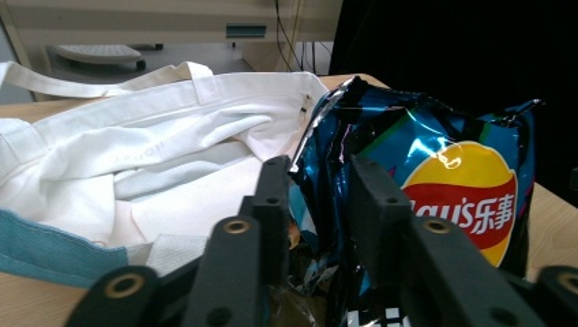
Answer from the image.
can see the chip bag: yes
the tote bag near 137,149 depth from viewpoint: 0.30 metres
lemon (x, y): not found
